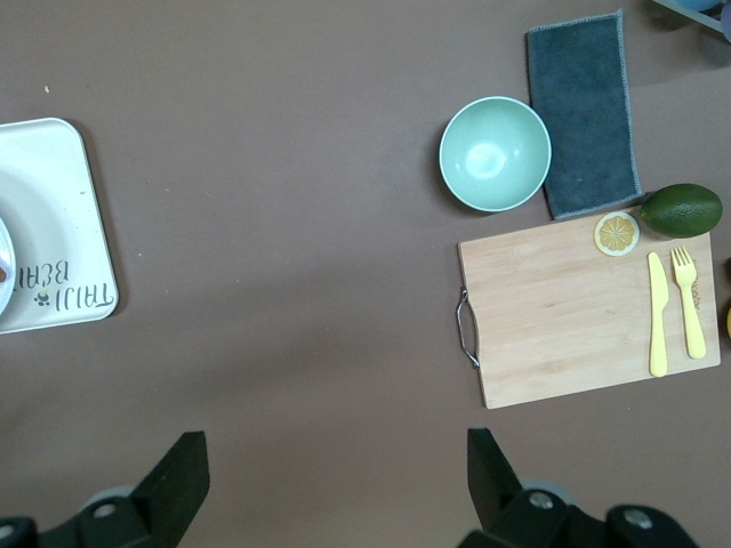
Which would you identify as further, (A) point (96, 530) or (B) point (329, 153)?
(B) point (329, 153)

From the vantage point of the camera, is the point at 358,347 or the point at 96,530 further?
the point at 358,347

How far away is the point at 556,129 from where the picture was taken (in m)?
0.565

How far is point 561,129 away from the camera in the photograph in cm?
56.5

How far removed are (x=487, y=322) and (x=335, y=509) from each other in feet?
1.151

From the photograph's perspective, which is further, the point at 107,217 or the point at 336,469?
the point at 336,469

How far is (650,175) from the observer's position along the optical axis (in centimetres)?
57.6

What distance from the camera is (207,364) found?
0.611m

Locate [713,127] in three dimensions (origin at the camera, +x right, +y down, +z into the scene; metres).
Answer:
(0.448, -0.193, 0.569)

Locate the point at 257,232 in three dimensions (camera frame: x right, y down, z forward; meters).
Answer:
(-0.146, -0.058, 0.586)

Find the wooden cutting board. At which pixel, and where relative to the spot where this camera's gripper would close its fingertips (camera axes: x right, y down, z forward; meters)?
(570,314), offset (0.283, -0.008, 0.428)

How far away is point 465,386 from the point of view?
615 millimetres

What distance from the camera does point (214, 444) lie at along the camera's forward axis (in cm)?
62.7

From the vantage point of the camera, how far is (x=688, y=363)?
601 millimetres

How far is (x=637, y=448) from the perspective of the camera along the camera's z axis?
626mm

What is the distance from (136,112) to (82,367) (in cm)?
35.5

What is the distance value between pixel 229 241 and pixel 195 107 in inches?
6.90

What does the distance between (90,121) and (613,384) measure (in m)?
0.782
